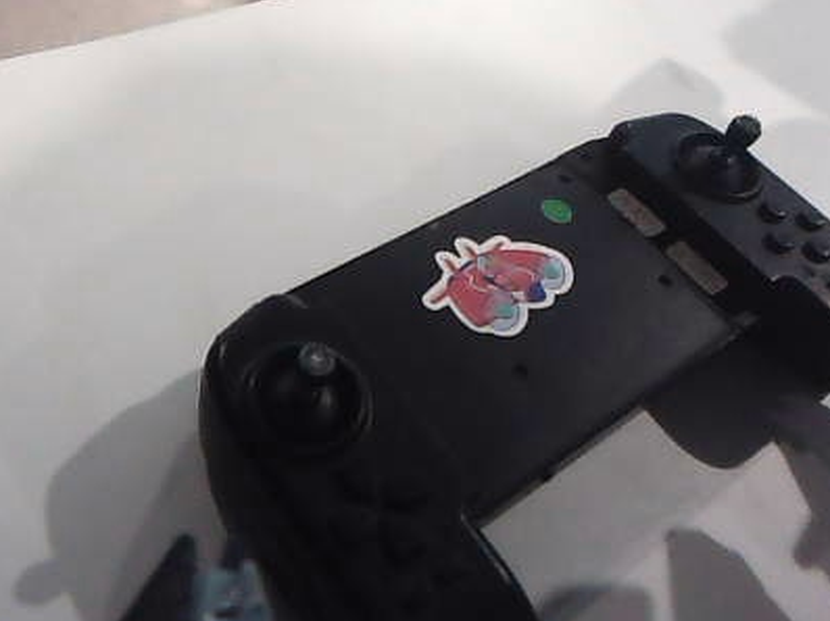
- Project the fingertip-to-red cartoon sticker at (497, 280) vector onto the approach axis: how long is it?
[1] 8.6 centimetres
[2] 17.3 centimetres
- 2
- Does the green light at (557, 211) lie closer than 45 centimetres to the tips of the claw?
[1] Yes
[2] No
- 1
- Lateral offset direction of the red cartoon sticker at (497, 280) relative to the TCP: left or right?
[1] left
[2] right
- 2
